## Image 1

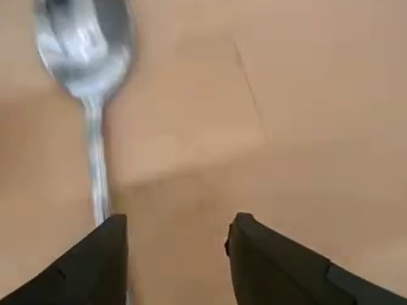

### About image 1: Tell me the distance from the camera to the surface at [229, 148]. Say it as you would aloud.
fifteen centimetres

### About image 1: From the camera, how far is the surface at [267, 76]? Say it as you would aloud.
sixteen centimetres

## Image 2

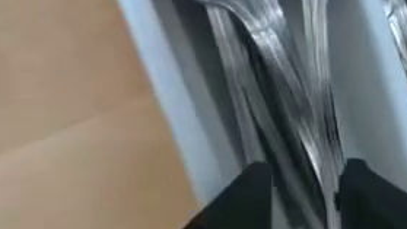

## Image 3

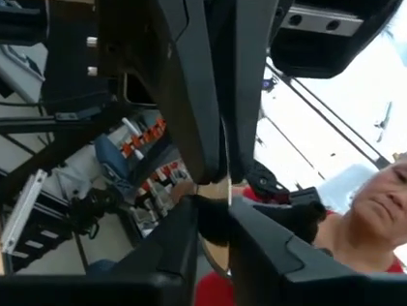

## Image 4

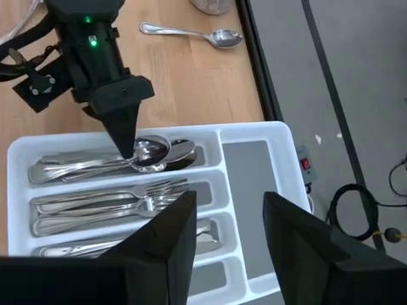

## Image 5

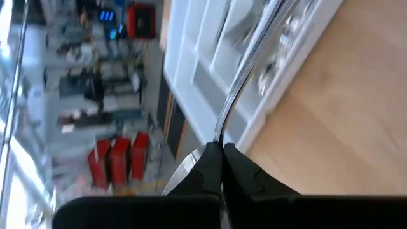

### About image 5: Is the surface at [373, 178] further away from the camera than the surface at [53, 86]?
nope

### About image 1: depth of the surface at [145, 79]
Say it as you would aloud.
fifteen centimetres

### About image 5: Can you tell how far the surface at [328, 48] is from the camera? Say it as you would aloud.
twenty-one centimetres

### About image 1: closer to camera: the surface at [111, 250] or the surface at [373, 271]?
the surface at [111, 250]

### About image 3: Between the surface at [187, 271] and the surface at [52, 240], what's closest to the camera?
the surface at [187, 271]

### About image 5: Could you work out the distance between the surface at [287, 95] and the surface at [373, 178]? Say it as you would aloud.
twelve centimetres

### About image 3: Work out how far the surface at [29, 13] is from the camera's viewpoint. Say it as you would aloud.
thirteen centimetres

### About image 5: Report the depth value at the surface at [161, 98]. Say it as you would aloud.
three hundred fifty-seven centimetres

